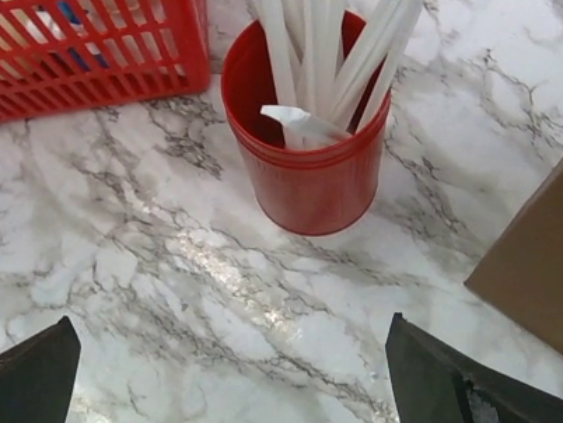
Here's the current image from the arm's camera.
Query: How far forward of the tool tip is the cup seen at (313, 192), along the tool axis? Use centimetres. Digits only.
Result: 19.8
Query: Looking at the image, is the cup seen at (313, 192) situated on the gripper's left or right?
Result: right
